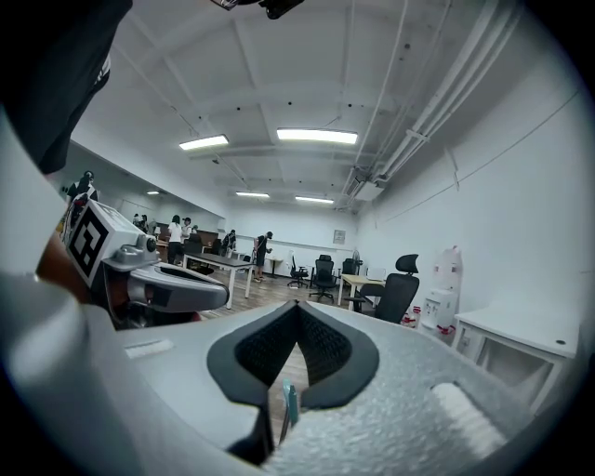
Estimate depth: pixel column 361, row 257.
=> 446 cm
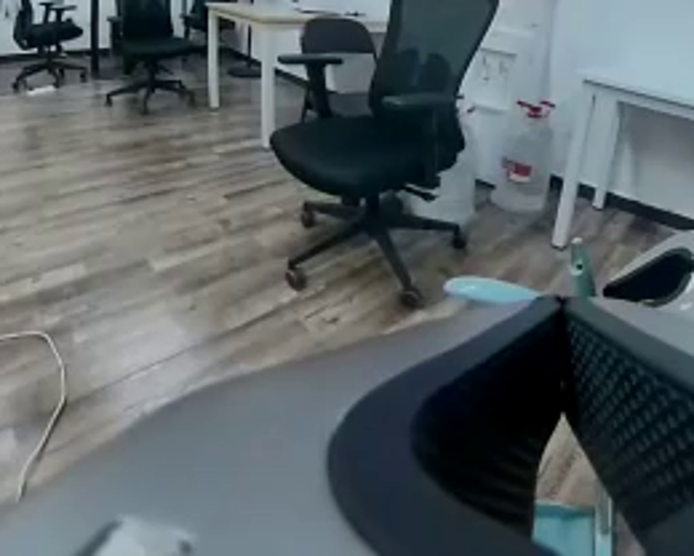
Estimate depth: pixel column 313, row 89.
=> 148 cm
